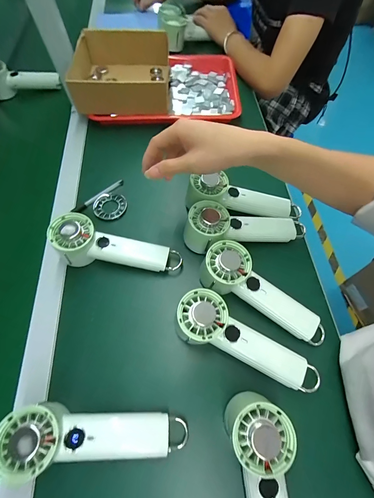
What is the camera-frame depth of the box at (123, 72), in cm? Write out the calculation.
Edge pixels: (65, 76), (169, 76)
Physical size across the line of sight ≈ 23.5 cm
Apparent size = 169 − 65 = 104 px
Focal length ≈ 260 px
Depth = focal length × physical size ÷ apparent size = 260 × 23.5 ÷ 104 = 58.8 cm
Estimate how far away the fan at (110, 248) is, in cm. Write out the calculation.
Edge pixels: (52, 222), (178, 270)
Physical size across the line of sight ≈ 21.4 cm
Apparent size = √((178 − 52)² + (270 − 222)²) = 135 px
Depth = focal length × physical size ÷ apparent size = 260 × 21.4 ÷ 135 = 41.2 cm
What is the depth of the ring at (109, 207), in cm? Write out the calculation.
Edge pixels: (92, 207), (127, 207)
Physical size across the line of sight ≈ 6.4 cm
Apparent size = 127 − 92 = 35 px
Depth = focal length × physical size ÷ apparent size = 260 × 6.4 ÷ 35 = 47.5 cm
